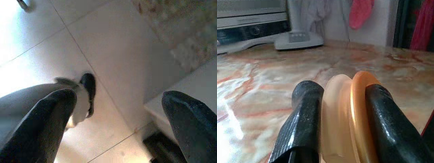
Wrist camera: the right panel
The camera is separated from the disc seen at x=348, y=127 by 72 mm.
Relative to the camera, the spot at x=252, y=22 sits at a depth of 983 mm.
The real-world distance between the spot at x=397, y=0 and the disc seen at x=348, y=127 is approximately 849 mm.
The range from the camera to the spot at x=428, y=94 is 356 mm.
